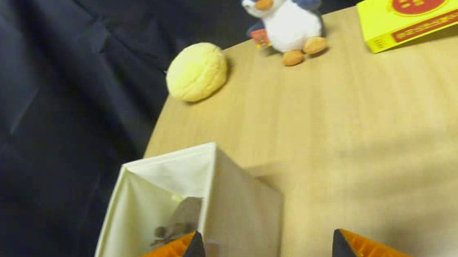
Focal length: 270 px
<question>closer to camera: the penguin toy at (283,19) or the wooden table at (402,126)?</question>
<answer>The wooden table</answer>
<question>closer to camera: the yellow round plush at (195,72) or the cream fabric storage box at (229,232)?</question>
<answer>The cream fabric storage box</answer>
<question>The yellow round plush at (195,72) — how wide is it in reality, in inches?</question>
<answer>Approx. 6.0 inches</answer>
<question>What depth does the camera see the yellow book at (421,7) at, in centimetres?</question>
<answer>Approx. 37.3 centimetres</answer>
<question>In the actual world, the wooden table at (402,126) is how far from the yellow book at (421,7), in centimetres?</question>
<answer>Approx. 26.0 centimetres</answer>
